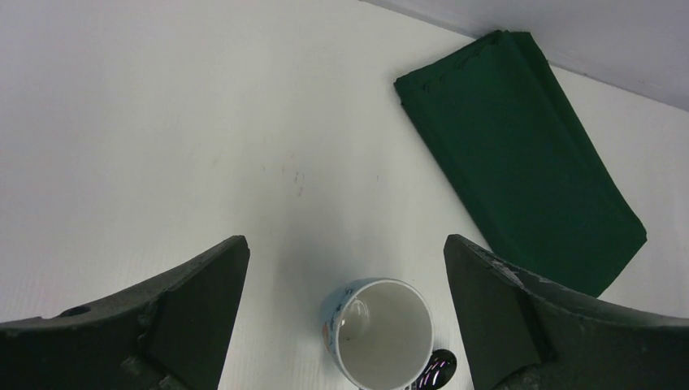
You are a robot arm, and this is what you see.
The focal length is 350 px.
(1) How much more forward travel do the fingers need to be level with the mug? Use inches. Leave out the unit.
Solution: 1.5
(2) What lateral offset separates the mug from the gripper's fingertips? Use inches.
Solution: right by 1.1
